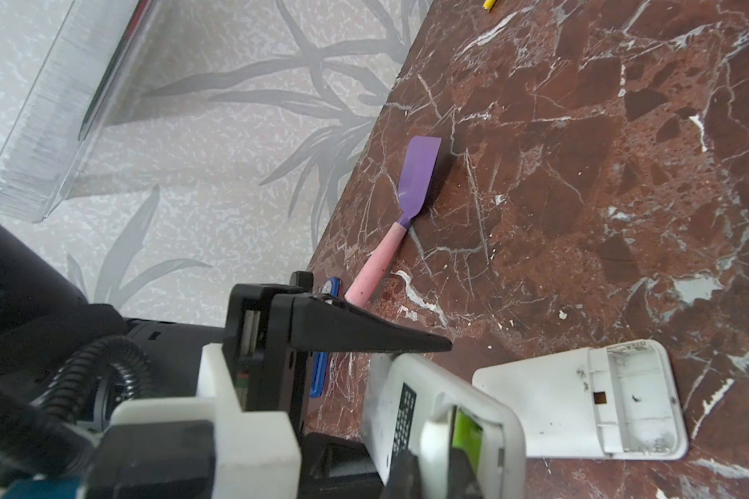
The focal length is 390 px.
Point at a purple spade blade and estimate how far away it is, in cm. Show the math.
Location: (424, 148)
Edge pixels: (404, 226), (426, 137)
Size in pixels = √((426 - 404)² + (226 - 137)²) = 92 px
Real size ≈ 9.9 cm
Distance = focal length × real size / size in pixels = 390 × 9.9 / 92 = 42.0 cm
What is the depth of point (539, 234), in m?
0.299
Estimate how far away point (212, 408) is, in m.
0.116
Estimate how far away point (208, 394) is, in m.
0.133
